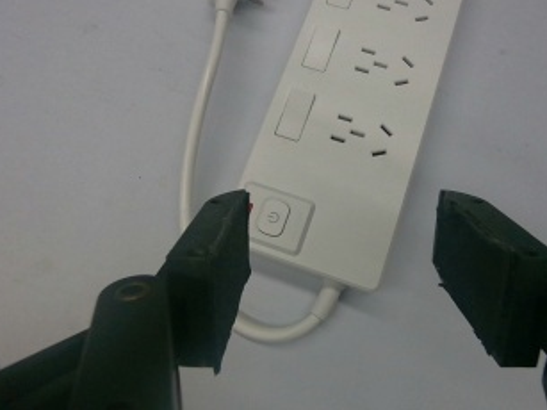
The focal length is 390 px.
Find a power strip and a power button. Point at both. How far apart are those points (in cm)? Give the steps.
Power strip: pixel (359, 97), depth ≈ 21.2 cm
Power button: pixel (275, 218), depth ≈ 19.5 cm
Difference across the image ≈ 7.9 cm
Depth difference = 21.2 − 19.5 = 1.7 cm
Distance = √(difference across the image² + depth difference²) = √(7.9² + 1.7²) = 8.1 cm
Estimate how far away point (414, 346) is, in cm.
20.5
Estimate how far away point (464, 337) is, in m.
0.20
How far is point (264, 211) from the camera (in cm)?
19.6
